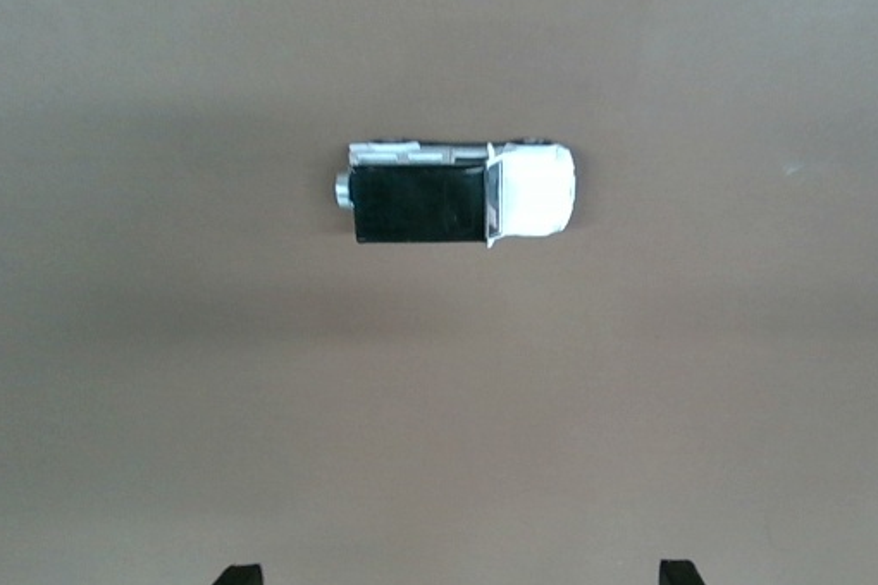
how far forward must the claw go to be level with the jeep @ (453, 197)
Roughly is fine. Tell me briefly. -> 20 cm forward.
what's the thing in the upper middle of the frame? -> It's a toy jeep-style car with a white hood and a black roof.
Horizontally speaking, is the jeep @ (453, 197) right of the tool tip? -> Nope
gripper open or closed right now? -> Open, fingers wide apart
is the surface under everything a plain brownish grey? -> Yes, it's a plain brownish-grey surface.
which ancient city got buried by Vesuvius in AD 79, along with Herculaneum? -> Pompeii
